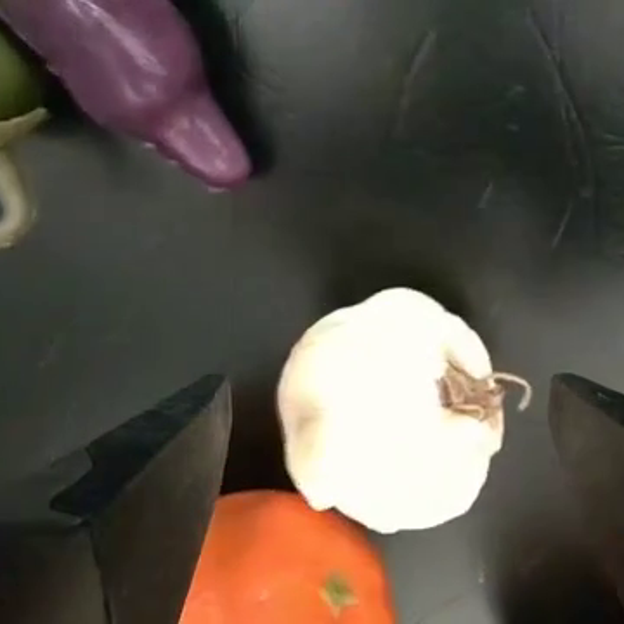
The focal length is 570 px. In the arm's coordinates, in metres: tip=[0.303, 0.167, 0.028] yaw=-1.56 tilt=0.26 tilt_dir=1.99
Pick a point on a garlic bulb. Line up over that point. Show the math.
Garlic bulb: at (390, 392)
Going straight down, the gripper lands at: (405, 406)
Offset right in the picture ≈ -0.002 m
Offset up in the picture ≈ 0.004 m
Picture right, in the arm's axes = (cos(yaw), sin(yaw)) = (cos(-1.56), sin(-1.56)) = (0.011, -1.000)
Picture up, in the arm's axes = (-sin(yaw), cos(yaw)) = (1.000, 0.011)
Move = offset right * picture right + offset up * picture up = -0.002 * (0.011, -1.000) + 0.004 * (1.000, 0.011) = (0.004, 0.002) m
New position = tip + move = (0.303, 0.167) + (0.004, 0.002) = (0.307, 0.169) m
Distance to move = sqrt(0.004^2 + 0.002^2) = 0.004 m
Lined up before moving (within 0.02 m)? 0.004 < 0.02, so yes
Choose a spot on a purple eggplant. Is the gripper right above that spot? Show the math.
Purple eggplant: at (117, 45)
Going straight down, the gripper lands at: (405, 406)
Offset right in the picture ≈ -0.051 m
Offset up in the picture ≈ 0.063 m
Picture right, in the arm's axes = (cos(yaw), sin(yaw)) = (cos(-1.56), sin(-1.56)) = (0.011, -1.000)
Picture up, in the arm's axes = (-sin(yaw), cos(yaw)) = (1.000, 0.011)
Move = offset right * picture right + offset up * picture up = -0.051 * (0.011, -1.000) + 0.063 * (1.000, 0.011) = (0.062, 0.052) m
New position = tip + move = (0.303, 0.167) + (0.062, 0.052) = (0.365, 0.219) m
Distance to move = sqrt(0.062^2 + 0.052^2) = 0.081 m
Lined up (within 0.02 m)? 0.081 >= 0.02, so no
